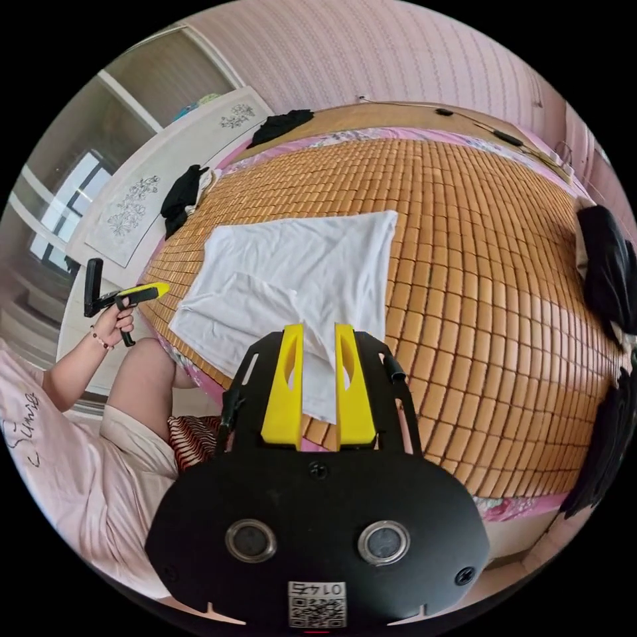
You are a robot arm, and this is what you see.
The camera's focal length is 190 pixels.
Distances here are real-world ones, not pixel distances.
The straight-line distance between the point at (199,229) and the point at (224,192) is twenty-five centimetres.
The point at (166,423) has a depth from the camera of thirty-six centimetres.
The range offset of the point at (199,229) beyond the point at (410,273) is thirty-seven centimetres.
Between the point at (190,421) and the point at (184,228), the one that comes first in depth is the point at (190,421).
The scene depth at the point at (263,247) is thirty-nine centimetres.
